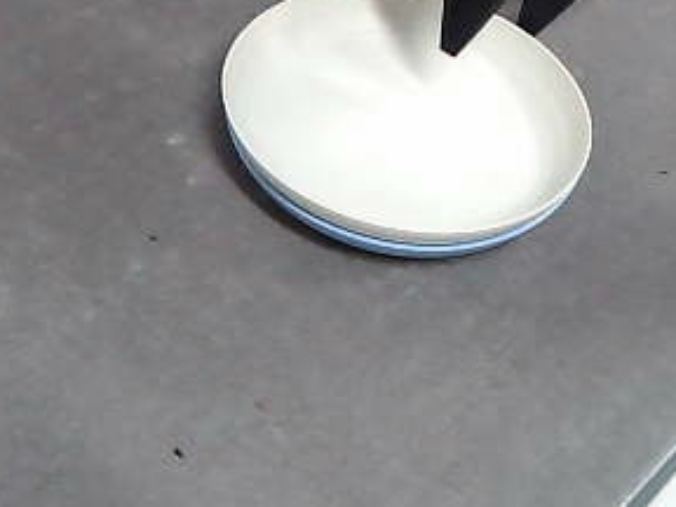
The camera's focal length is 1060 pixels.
- Estimate the true distance between the point at (381,104) and the point at (477,257).
- about 10.9 centimetres
- For this image, determine the depth of the point at (477,257).
- about 56.1 centimetres
- Please compare the point at (381,104) and the point at (198,411) and say which is nearer to the camera.
- the point at (198,411)
- Which one is less deep in the scene, the point at (404,76) or the point at (205,428)?
- the point at (205,428)
- Depth reading at the point at (5,200)?
- about 54.7 centimetres
- Work out how far the point at (71,193) is from the camera's viewpoint.
- about 55.5 centimetres
- Measure the straight-line distance from the point at (205,428) to the point at (5,200).
- about 16.5 centimetres
